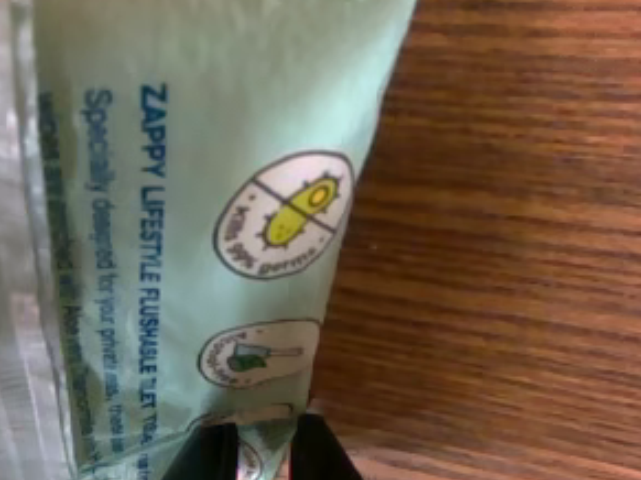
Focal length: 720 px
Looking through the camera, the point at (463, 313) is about 0.079 m away.
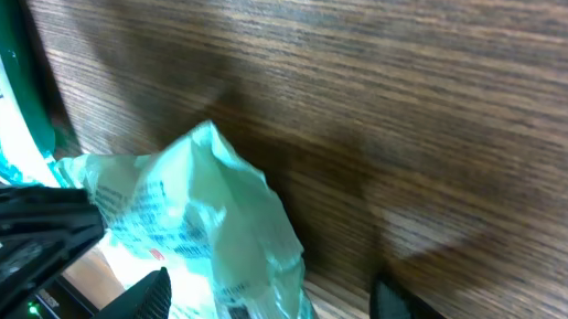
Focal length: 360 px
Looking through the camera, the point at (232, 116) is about 0.099 m away.
